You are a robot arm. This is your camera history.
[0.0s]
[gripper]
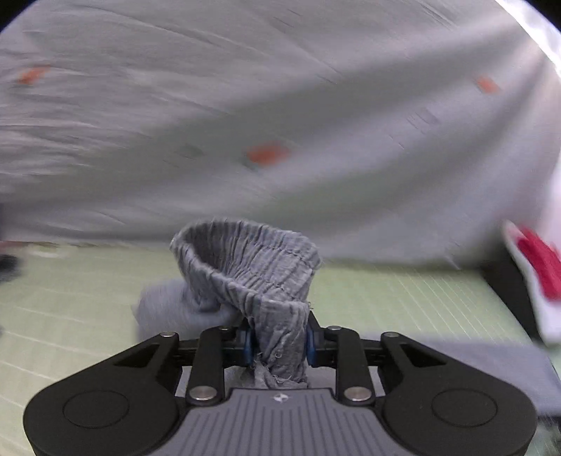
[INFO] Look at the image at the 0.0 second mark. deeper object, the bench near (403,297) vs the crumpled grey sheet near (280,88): The bench.
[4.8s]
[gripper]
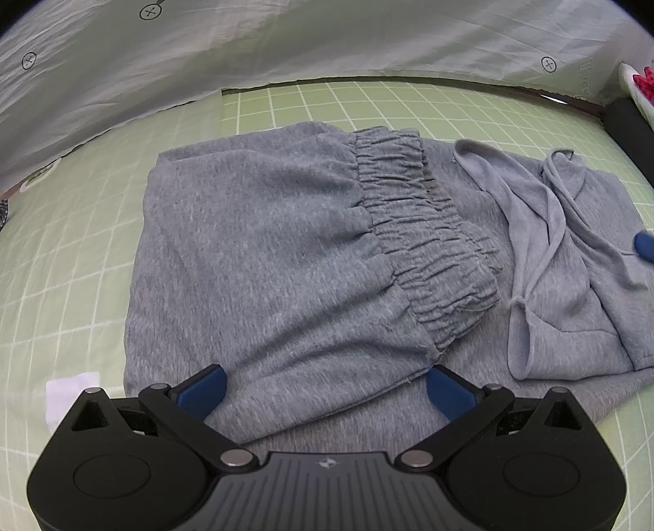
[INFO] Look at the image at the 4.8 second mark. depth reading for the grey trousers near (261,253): 16.5 centimeters.
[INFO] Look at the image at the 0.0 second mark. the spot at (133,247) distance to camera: 40.1 centimeters.
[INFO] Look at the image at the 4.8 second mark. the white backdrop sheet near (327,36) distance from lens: 28.3 centimeters.
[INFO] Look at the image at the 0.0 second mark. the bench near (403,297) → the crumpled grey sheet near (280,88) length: 39.4 centimeters.
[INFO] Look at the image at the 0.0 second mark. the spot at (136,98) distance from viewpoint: 29.3 centimeters.
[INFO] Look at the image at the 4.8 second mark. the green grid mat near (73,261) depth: 19.0 centimeters.
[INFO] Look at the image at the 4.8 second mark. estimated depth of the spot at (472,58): 30.3 centimeters.
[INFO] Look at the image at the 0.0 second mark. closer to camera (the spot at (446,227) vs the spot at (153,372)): The spot at (153,372).
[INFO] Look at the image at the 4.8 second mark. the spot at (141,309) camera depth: 15.2 centimeters.
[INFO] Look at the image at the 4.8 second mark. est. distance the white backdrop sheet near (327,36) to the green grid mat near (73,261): 38.2 centimeters.
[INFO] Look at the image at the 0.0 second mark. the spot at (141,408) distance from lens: 5.0 centimeters.
